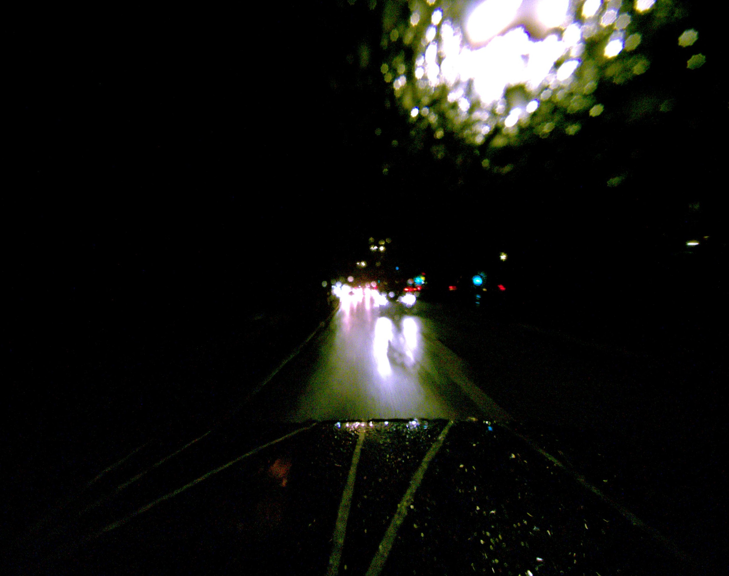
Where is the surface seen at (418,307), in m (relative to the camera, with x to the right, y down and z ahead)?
(3.72, 1.16, 18.19)

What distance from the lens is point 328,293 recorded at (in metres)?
23.5

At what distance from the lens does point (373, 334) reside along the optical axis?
28.7 feet

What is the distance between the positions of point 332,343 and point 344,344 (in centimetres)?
39

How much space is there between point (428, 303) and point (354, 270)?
50.2m

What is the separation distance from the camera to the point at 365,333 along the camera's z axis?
8909mm

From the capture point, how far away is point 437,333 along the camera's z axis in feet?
28.3

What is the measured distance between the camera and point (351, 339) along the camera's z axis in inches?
318

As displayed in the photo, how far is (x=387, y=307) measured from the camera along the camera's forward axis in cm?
1498

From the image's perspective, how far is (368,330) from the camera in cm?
953

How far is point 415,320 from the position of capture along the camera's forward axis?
11954 millimetres

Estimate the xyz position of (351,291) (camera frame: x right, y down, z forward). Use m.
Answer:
(-2.49, 0.07, 45.46)

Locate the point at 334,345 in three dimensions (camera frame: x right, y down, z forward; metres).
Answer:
(-0.91, 1.57, 7.34)

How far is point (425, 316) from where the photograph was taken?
527 inches
